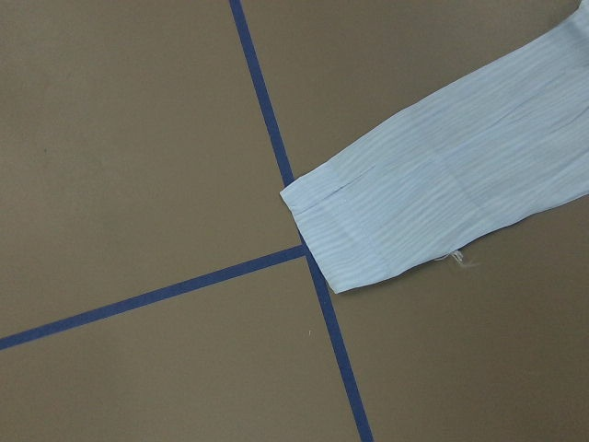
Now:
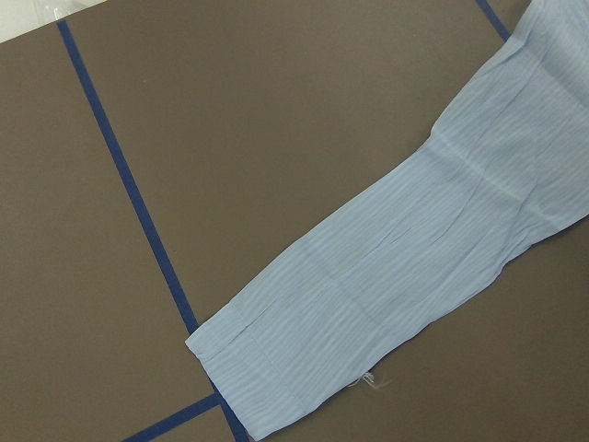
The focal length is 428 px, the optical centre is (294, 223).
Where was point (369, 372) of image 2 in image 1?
[459, 250]
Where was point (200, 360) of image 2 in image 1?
[291, 212]
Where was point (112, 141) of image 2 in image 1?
out of view
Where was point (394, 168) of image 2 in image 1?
[527, 43]
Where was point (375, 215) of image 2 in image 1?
[497, 92]
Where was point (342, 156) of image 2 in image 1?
[471, 23]
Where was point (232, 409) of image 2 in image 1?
[316, 262]
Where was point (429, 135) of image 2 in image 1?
[576, 9]
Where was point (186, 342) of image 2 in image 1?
[281, 193]
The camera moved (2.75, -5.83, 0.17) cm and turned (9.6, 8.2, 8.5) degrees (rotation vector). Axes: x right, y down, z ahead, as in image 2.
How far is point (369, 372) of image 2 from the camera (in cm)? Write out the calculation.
In image 1: (459, 250)
Lens distortion: small
With the camera's turn undone = (459, 250) rotated by (-9.6, -8.2, -8.5) degrees = (402, 301)
Parallax in y = 301 - 372 = -71 px
Pixels from centre = 301 - 223 = 78 px
Depth = (focal length · move down - pixels from centre · move ahead) / parallax = (428 · (-5.83) - 78 · 0.17) / (-71) = (-2495.24 - 13.26) / (-71) = -2508.5 / (-71) = 35.3 cm
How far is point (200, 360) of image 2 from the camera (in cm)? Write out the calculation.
In image 1: (291, 212)
Lens distortion: small
With the camera's turn undone = (291, 212) rotated by (-9.6, -8.2, -8.5) degrees = (233, 289)
Parallax in y = 289 - 360 = -71 px
Pixels from centre = 289 - 223 = 66 px
Depth = (focal length · move down - pixels from centre · move ahead) / parallax = (428 · (-5.83) - 66 · 0.17) / (-71) = (-2495.24 - 11.22) / (-71) = -2506.46 / (-71) = 35.3 cm
